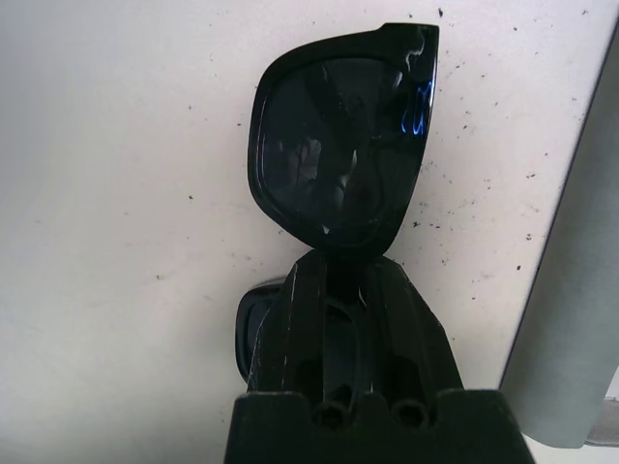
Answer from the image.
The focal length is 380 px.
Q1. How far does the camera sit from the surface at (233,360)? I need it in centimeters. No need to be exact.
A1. roughly 15 cm

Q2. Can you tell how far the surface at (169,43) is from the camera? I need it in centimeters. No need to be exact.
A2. roughly 11 cm

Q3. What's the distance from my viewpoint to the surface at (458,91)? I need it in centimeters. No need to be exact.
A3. roughly 12 cm

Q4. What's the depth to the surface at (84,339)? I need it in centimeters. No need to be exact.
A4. roughly 15 cm

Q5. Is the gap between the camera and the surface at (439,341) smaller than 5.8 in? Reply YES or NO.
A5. YES

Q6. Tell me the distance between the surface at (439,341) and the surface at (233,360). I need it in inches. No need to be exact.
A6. roughly 4 in

